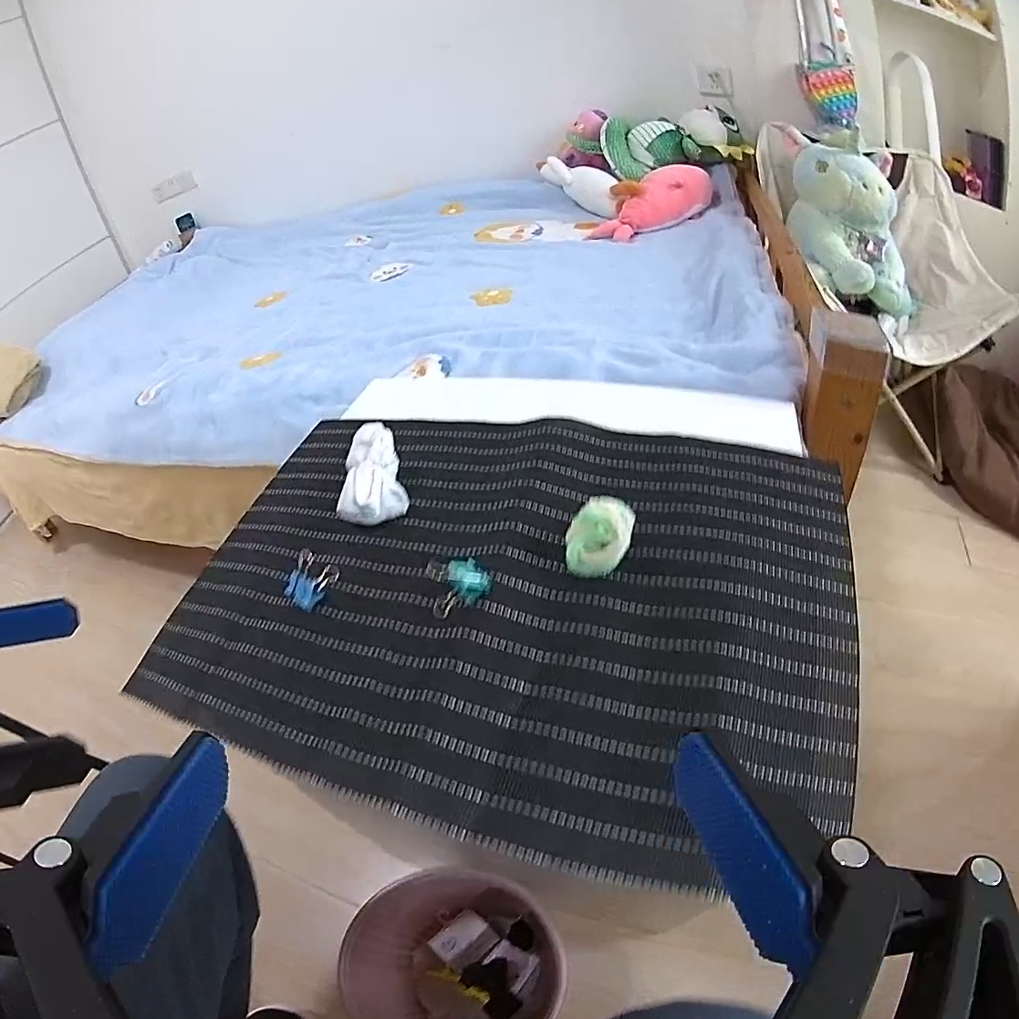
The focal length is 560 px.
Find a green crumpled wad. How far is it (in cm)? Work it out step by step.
Position in the image: (597, 534)
Opposite edges: (588, 577), (607, 496)
Span in pixels = sqrt((607 - 588)^2 + (577 - 496)^2) = 83 px
True span ≈ 4.6 cm
Depth = focal length * true span / span in pixels = 560 * 4.6 / 83 = 31.0 cm
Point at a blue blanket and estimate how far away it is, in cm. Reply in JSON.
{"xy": [431, 301], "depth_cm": 83.6}
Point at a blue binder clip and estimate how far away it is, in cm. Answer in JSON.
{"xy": [309, 586], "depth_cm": 34.5}
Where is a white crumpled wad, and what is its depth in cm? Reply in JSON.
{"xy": [371, 474], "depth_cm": 36.9}
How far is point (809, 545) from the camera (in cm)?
28.6
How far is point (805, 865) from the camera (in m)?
0.06
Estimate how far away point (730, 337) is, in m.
0.51
